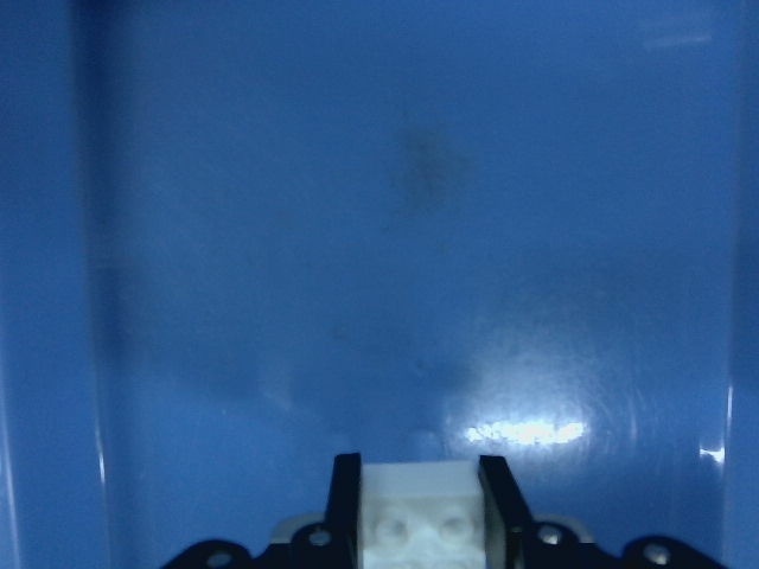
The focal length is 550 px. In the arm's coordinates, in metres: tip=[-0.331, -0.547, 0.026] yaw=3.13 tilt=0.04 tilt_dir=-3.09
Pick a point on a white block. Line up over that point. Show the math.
White block: pixel (422, 512)
Where the gripper would land: (425, 483)
Offset right in the image ≈ -0.003 m
Offset up in the image ≈ 0.003 m
Image right, in the arm's axes = (cos(yaw), sin(yaw)) = (cos(3.13), sin(3.13)) = (-1.000, 0.012)
Image up, in the arm's axes = (-sin(yaw), cos(yaw)) = (-0.012, -1.000)
Move = offset right × image right + offset up × image up = -0.003 × (-1.000, 0.012) + 0.003 × (-0.012, -1.000) = (0.003, -0.003) m
New position = tip + move = (-0.331, -0.547) + (0.003, -0.003) = (-0.328, -0.550) m
Distance to move = √(0.003² + (-0.003)²) = 0.004 m
Lined up before the move (within 0.02 m)? 0.004 < 0.02, so yes
